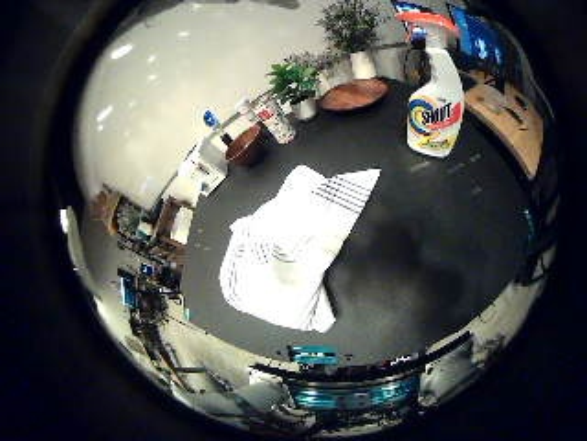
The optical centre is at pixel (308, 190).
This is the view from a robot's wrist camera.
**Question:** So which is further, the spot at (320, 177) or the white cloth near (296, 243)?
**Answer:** the spot at (320, 177)

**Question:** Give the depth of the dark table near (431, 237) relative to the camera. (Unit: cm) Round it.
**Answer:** about 17 centimeters

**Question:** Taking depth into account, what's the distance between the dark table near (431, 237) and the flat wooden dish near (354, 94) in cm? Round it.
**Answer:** about 50 centimeters

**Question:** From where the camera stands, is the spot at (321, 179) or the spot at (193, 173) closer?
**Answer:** the spot at (321, 179)

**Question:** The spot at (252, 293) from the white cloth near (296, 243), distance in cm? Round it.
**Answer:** about 14 centimeters

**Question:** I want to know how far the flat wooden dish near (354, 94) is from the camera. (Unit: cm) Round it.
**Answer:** about 44 centimeters

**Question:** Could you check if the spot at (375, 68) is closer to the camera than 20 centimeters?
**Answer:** no

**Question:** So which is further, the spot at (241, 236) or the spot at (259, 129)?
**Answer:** the spot at (259, 129)

